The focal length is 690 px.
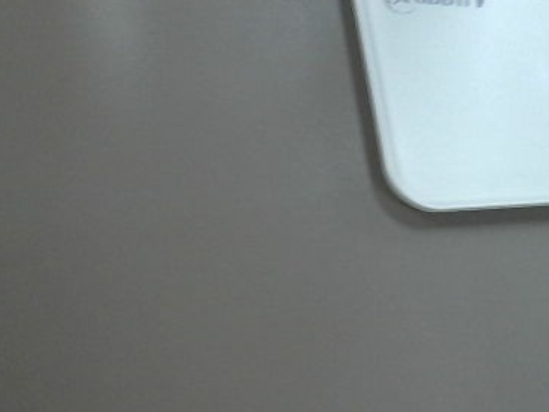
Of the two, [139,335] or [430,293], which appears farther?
[430,293]

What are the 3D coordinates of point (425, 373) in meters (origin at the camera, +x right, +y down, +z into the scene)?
(0.089, 0.099, 0.398)

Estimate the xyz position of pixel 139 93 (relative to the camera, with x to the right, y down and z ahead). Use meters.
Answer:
(-0.079, -0.066, 0.431)

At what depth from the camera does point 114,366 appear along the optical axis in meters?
0.368

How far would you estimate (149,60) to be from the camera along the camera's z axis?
1.445ft

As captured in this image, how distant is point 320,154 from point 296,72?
0.059 metres

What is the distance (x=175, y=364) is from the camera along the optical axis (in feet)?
1.226

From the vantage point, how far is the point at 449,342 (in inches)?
16.11

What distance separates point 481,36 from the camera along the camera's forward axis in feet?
1.648

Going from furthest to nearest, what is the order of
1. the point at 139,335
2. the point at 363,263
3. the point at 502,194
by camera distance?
the point at 502,194, the point at 363,263, the point at 139,335

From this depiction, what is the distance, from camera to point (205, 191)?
16.34 inches

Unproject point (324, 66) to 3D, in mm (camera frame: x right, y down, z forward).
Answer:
(33, -92, 466)

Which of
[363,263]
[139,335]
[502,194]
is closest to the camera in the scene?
[139,335]

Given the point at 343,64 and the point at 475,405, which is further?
the point at 343,64

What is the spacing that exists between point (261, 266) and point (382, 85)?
15.5 cm

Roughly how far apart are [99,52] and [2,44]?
0.172 feet

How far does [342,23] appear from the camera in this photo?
0.482m

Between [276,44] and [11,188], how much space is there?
7.34 inches

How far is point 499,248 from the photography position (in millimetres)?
441

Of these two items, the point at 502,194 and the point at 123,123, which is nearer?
the point at 123,123

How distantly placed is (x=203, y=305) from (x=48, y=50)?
17.6 cm

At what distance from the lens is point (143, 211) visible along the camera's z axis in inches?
15.87

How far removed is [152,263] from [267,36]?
0.171 m
